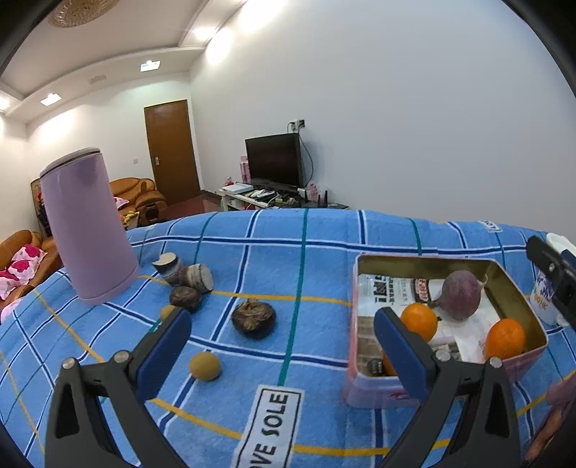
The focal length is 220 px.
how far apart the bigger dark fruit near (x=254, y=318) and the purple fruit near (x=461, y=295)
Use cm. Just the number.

20.6

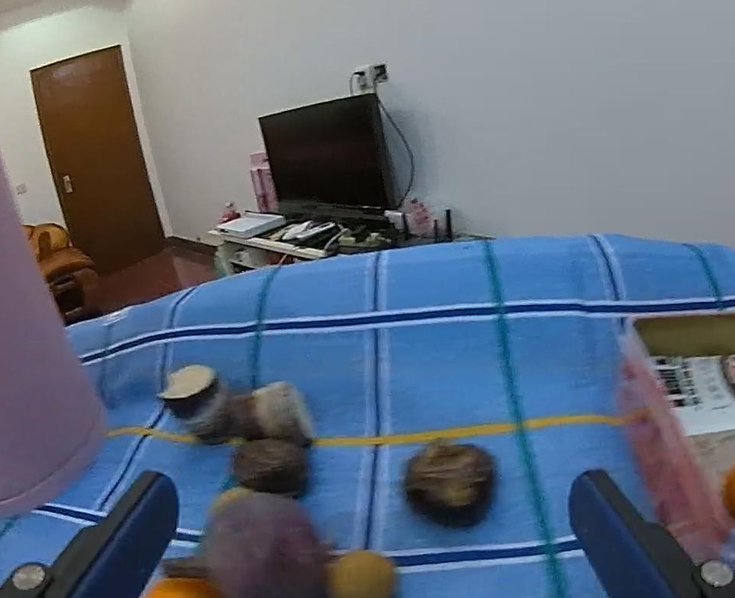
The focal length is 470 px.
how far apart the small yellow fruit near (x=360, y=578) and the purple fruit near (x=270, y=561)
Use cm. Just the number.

3.4

